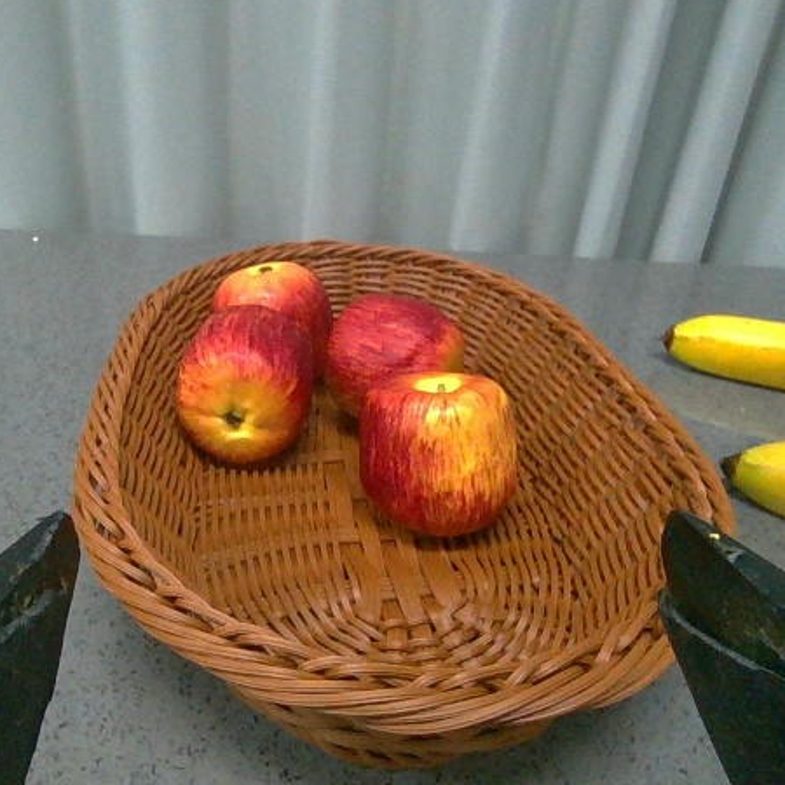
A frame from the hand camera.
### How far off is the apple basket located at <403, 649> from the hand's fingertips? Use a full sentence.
The straight-line distance between the gripper tips and the apple basket located at <403, 649> is 17.0 centimetres.

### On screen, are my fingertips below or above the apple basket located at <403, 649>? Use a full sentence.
The fingertips appear above the apple basket located at <403, 649> in the photo.

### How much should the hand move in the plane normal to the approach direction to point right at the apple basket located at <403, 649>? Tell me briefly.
Go 3.0 centimetres right and 14.1 centimetres down.

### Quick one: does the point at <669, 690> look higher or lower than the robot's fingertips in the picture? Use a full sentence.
In the picture, the point at <669, 690> appears lower than the robot's fingertips.

